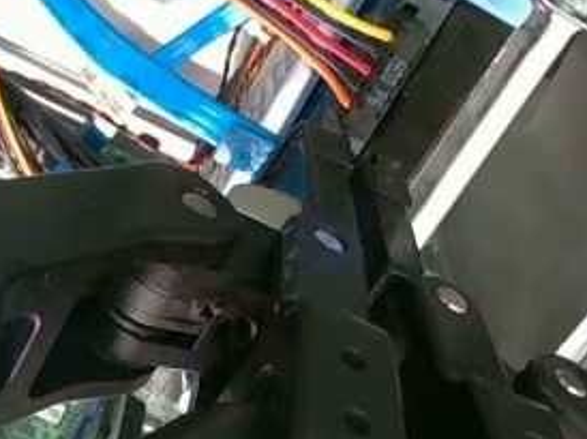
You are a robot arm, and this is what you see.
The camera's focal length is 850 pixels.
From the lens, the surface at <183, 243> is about 11.1 cm away.
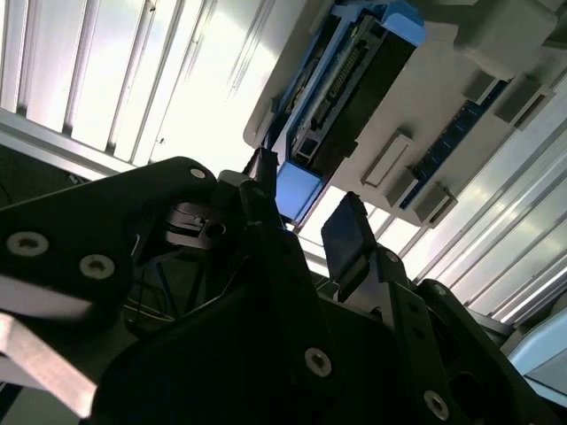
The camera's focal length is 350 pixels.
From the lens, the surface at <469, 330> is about 10.4 cm away.
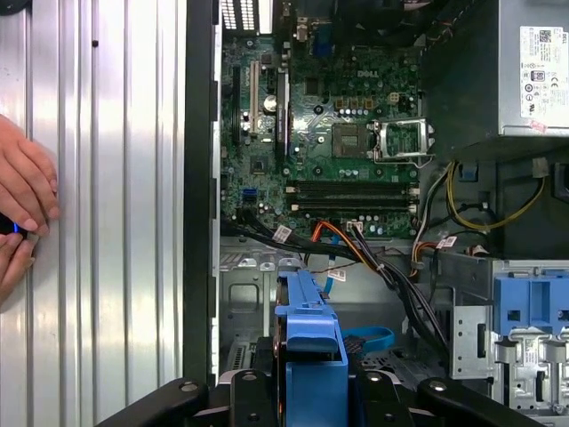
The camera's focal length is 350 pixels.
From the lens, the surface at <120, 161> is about 44.0 cm away.
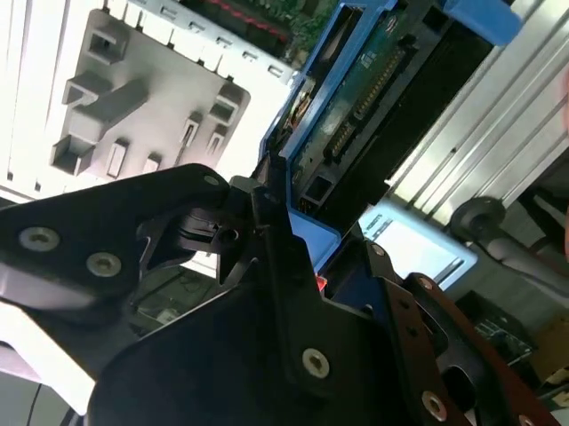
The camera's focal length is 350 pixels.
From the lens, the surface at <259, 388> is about 6.5 cm away.
